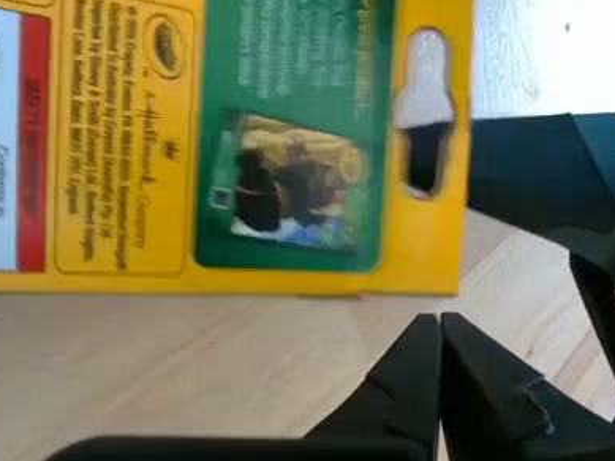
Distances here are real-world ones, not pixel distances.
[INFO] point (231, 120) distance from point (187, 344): 6.6 centimetres
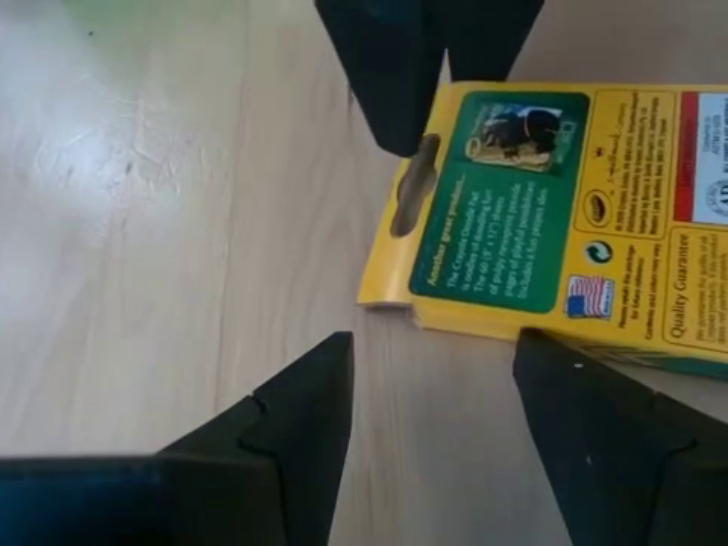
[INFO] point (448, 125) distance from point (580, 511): 8.7 centimetres
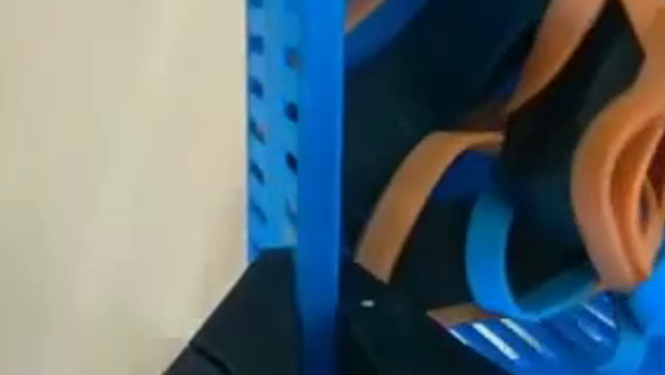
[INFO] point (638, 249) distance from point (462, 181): 3.9 centimetres
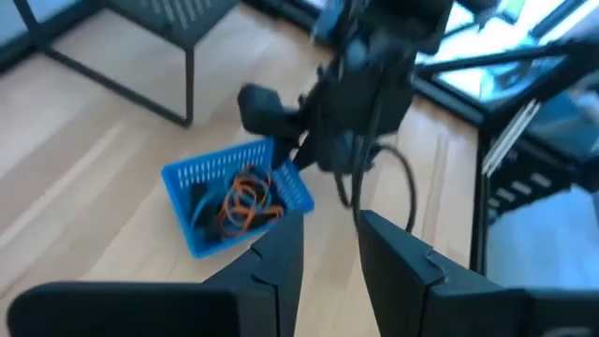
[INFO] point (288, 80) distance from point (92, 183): 34.3 centimetres
